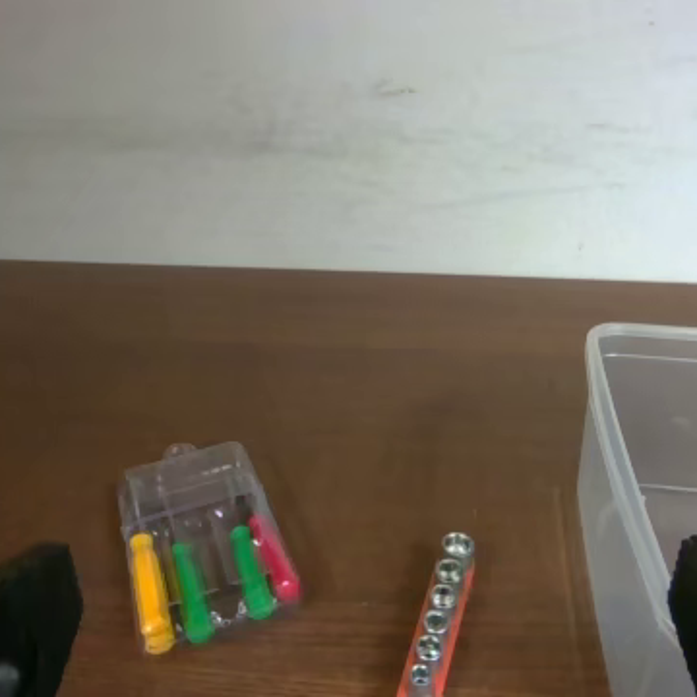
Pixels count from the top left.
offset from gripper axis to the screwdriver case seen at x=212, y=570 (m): left by 0.080 and down by 0.155
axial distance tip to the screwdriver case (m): 0.154
